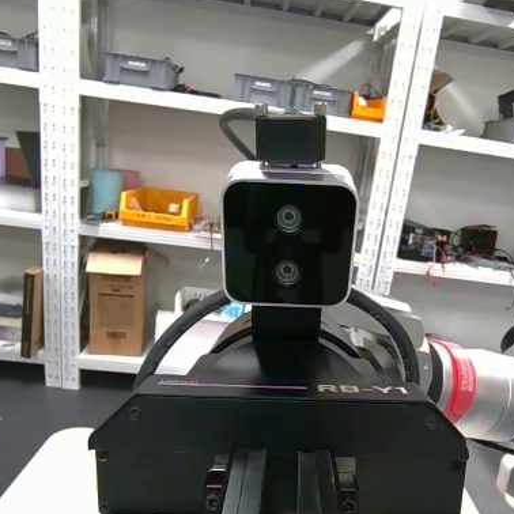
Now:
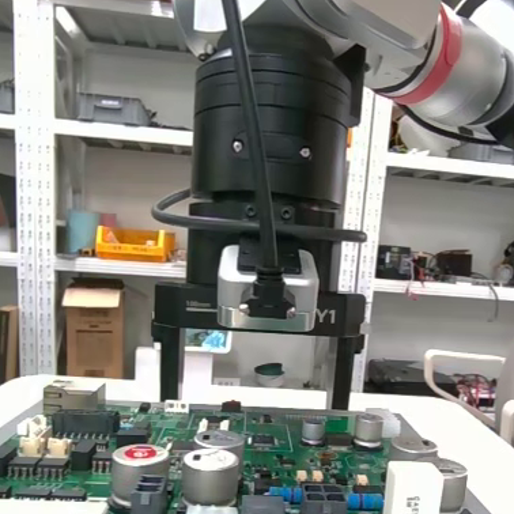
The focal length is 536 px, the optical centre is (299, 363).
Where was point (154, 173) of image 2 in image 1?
[179, 130]
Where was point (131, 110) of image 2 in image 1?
[158, 73]
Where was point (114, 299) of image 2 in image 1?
[137, 266]
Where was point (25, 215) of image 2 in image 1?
[49, 178]
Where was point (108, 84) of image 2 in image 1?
[133, 32]
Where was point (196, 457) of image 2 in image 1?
out of view
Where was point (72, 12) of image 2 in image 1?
out of view
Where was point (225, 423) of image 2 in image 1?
out of view
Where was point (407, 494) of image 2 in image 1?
out of view
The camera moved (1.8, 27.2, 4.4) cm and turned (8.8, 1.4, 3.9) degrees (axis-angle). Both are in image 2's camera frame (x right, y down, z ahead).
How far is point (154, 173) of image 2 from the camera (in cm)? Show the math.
Match in image 1: (179, 130)
Lens distortion: small
With the camera's turn undone = (179, 130) rotated by (-8.8, -1.4, -3.9) degrees = (159, 230)
Disparity in y = 230 - 173 = 57 px
Pixels from centre = 230 - 363 = -133 px
Depth = (focal length × move down - pixels from centre × move ahead) / disparity = (536 × 27.2 - (-133) × 4.4) / 57 = (14579.2 - (-585.2)) / 57 = 15164.4 / 57 = 266.0 cm
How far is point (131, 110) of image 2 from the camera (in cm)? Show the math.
Match in image 1: (158, 73)
Lens distortion: small
With the camera's turn undone = (158, 73) rotated by (-8.8, -1.4, -3.9) degrees = (138, 180)
Disparity in y = 180 - 110 = 70 px
Pixels from centre = 180 - 363 = -183 px
Depth = (focal length × move down - pixels from centre × move ahead) / disparity = (536 × 27.2 - (-183) × 4.4) / 70 = (14579.2 - (-805.2)) / 70 = 15384.4 / 70 = 219.8 cm
